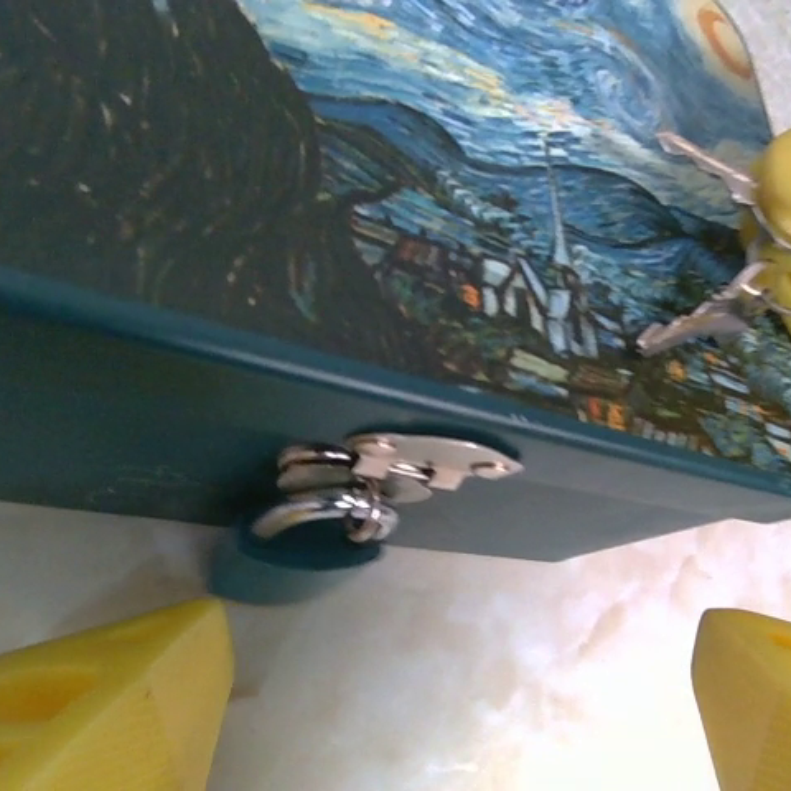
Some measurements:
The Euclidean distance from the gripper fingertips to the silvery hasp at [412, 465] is 1.2 inches.
